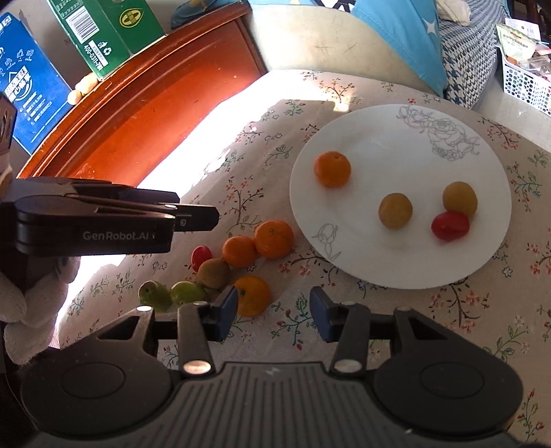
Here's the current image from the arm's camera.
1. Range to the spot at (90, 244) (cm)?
Approx. 8.5cm.
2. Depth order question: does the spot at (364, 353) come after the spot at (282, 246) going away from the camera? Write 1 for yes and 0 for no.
0
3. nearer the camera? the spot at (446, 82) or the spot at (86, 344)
The spot at (86, 344).
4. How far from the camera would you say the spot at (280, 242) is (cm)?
Approx. 19.8cm.
